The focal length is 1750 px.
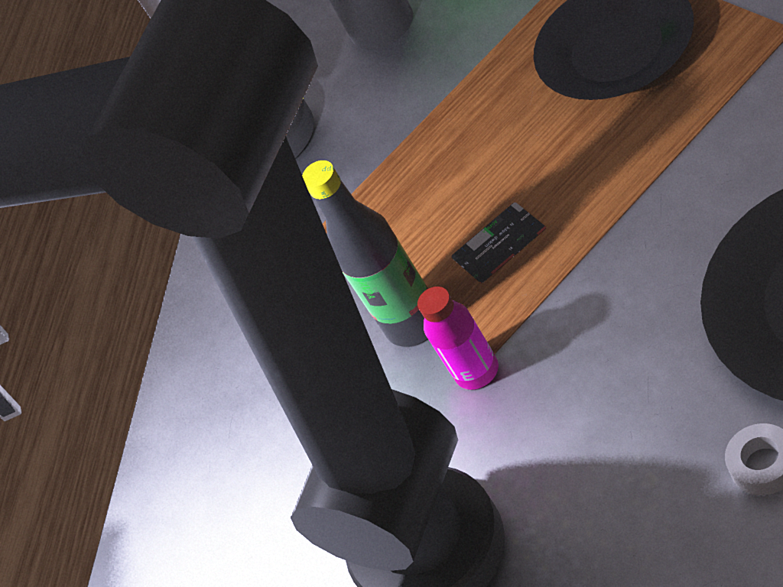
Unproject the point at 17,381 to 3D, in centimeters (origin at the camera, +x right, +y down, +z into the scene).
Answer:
(-62.2, 14.7, 291.4)

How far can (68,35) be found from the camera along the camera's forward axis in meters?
3.432

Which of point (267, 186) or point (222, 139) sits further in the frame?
point (267, 186)

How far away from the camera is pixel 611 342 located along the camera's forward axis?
161.0 centimetres

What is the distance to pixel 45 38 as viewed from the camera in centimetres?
345.5

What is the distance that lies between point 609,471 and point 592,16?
55.8 centimetres

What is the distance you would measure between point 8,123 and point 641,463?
0.661 m

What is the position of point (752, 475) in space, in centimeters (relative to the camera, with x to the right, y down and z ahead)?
(29.9, 15.1, 145.2)

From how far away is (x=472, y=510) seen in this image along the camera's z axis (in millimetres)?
1517

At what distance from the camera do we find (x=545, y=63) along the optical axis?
6.010 ft

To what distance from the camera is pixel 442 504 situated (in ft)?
4.850

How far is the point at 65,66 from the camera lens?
337.6 centimetres

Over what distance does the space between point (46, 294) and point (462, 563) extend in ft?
5.495

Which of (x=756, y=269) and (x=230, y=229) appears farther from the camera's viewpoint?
(x=756, y=269)

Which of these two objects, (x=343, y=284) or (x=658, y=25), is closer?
(x=343, y=284)

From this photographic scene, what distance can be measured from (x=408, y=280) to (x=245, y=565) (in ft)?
0.998

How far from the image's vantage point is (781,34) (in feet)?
5.745
